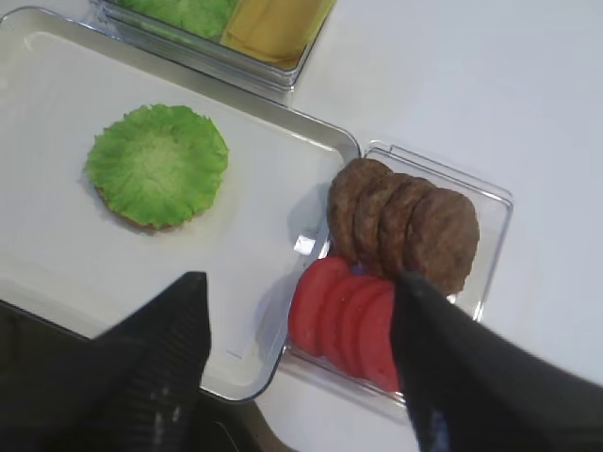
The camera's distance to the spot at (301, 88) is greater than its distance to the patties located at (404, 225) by 96 mm.
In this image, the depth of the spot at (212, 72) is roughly 429 mm.
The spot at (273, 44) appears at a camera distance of 425 mm.
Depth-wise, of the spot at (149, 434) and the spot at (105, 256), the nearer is the spot at (149, 434).
